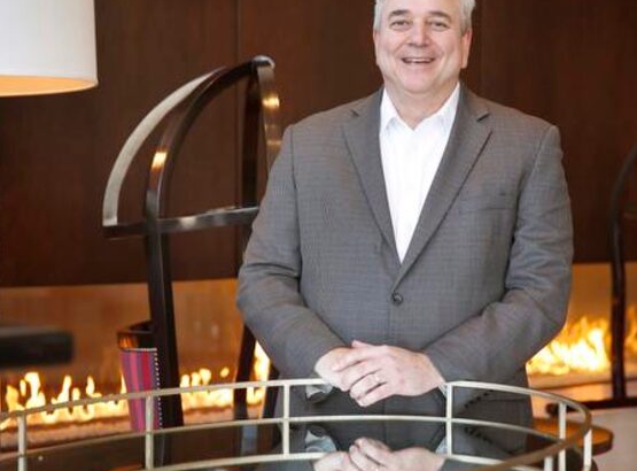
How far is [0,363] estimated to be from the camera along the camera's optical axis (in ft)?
3.54

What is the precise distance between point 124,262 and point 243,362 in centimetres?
140

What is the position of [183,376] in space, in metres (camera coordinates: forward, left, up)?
(5.05, 0.47, -0.49)

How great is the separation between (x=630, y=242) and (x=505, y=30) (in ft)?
3.70

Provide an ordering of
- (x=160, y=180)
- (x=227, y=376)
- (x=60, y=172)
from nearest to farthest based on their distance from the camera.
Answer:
(x=160, y=180) → (x=60, y=172) → (x=227, y=376)

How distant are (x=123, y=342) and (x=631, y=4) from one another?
3397 millimetres

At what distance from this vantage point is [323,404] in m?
2.18

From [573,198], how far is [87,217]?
87.3 inches

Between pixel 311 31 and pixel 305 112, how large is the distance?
28 cm

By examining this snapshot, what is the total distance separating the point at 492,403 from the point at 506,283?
30 cm

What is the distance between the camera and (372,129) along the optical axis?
8.17 ft

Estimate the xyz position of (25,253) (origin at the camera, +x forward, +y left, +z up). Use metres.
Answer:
(4.34, 0.87, -0.05)

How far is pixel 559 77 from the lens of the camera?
5776 mm

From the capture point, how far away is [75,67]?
9.87 feet

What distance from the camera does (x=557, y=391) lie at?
5767mm

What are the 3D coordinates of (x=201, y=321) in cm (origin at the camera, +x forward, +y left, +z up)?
(513, 42, -30)

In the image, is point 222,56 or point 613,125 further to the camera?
point 613,125

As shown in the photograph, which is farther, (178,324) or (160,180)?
(178,324)

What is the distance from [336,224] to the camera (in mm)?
2433

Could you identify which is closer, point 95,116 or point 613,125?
point 95,116

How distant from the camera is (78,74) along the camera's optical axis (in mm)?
3020

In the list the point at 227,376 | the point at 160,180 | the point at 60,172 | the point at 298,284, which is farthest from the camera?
the point at 227,376

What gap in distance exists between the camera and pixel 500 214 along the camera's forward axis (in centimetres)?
239
